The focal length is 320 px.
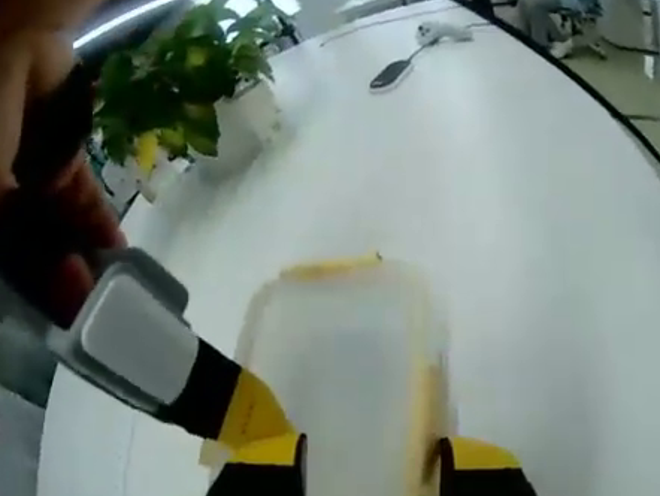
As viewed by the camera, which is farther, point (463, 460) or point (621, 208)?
point (621, 208)

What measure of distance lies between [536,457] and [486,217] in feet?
0.597

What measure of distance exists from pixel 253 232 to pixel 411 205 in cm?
19.4

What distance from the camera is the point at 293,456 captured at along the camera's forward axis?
8.0 cm

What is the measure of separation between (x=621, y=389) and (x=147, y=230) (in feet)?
2.614

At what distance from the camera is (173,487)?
208 millimetres

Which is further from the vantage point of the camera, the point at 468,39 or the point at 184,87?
the point at 468,39

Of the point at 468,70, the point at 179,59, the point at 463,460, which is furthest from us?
the point at 468,70

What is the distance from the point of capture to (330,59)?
818mm

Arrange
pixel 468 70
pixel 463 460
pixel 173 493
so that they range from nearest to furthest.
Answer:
pixel 463 460, pixel 173 493, pixel 468 70

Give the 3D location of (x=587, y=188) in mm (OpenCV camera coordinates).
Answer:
(212, -60, 198)

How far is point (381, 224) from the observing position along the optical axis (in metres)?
0.279

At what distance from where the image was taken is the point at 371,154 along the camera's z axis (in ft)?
1.186

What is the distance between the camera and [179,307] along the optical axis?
0.294 ft

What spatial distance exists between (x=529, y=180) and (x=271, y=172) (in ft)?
1.138

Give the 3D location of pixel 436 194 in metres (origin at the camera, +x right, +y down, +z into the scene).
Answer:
(0.095, -0.050, 0.271)

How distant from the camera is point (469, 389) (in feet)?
0.525

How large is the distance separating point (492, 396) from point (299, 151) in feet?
1.339

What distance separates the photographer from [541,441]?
0.119 metres

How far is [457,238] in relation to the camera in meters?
0.232

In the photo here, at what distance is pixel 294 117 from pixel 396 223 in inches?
15.85

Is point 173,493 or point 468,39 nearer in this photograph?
point 173,493

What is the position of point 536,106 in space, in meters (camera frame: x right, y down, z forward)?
(0.236, -0.181, 0.291)
